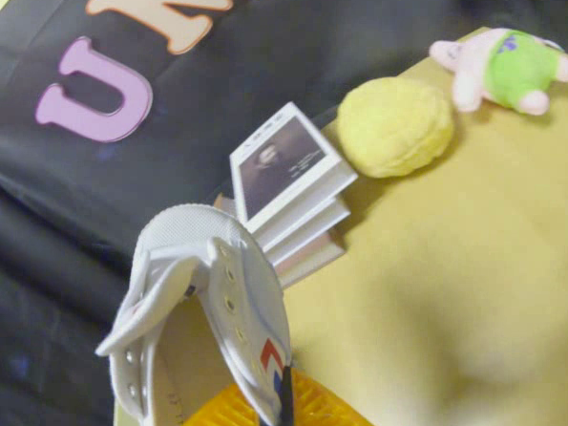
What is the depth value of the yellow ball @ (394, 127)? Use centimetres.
35 centimetres
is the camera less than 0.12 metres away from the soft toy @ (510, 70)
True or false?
False
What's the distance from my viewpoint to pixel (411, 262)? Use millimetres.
334 millimetres
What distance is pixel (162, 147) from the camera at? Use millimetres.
761 millimetres
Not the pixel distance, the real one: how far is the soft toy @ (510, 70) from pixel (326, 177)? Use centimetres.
29 centimetres
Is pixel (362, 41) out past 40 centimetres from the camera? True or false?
True
